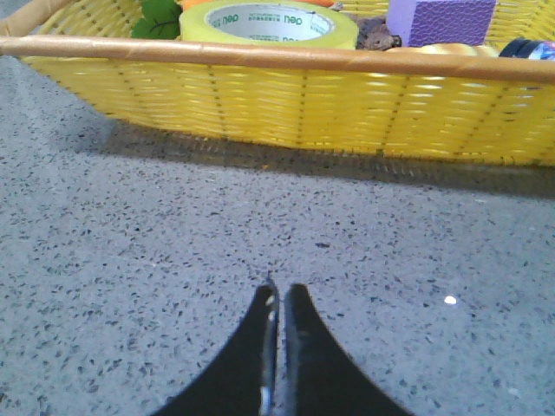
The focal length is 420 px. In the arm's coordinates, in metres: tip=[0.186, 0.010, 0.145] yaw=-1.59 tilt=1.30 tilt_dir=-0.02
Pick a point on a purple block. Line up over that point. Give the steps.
Purple block: at (440, 18)
Spot straight below the gripper: (283, 387)
Offset right in the picture ≈ 0.121 m
Offset up in the picture ≈ 0.251 m
Picture right, in the arm's axes = (cos(yaw), sin(yaw)) = (cos(-1.59), sin(-1.59)) = (-0.019, -1.000)
Picture up, in the arm's axes = (-sin(yaw), cos(yaw)) = (1.000, -0.019)
Move = offset right × picture right + offset up × picture up = 0.121 × (-0.019, -1.000) + 0.251 × (1.000, -0.019) = (0.249, -0.126) m
Target = tip + move = (0.186, 0.010) + (0.249, -0.126) = (0.435, -0.116) m
Distance to move = √(0.249² + (-0.126)²) = 0.279 m
Lined up already (within 0.02 m)? 0.279 ≥ 0.02, so no
